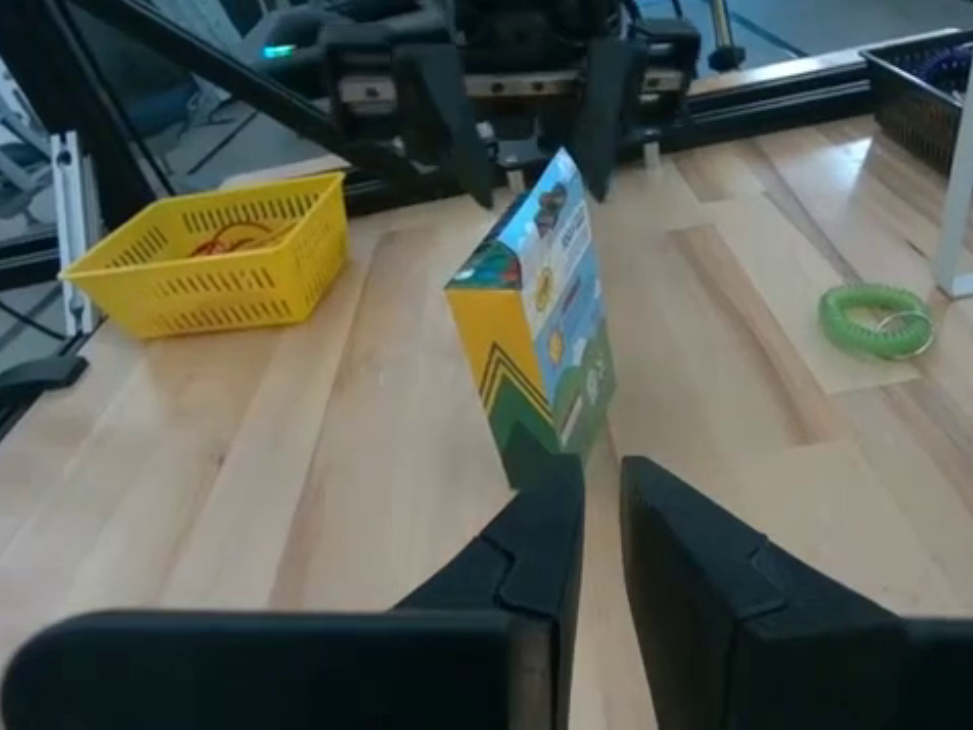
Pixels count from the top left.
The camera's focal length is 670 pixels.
In gripper coordinates, how is the box @ <524, 291> offset from the fingertips, in inches? Just the number. Count right and up and forward as positive.
Answer:
[-0.7, +0.2, +4.3]
What's the along-axis gap between the gripper tips and the yellow basket @ <166, 291>, in inches? Just the number.
Answer:
11.4
Compared with the jaws, is the yellow basket @ <166, 291> on the left or the right?
Answer:
left
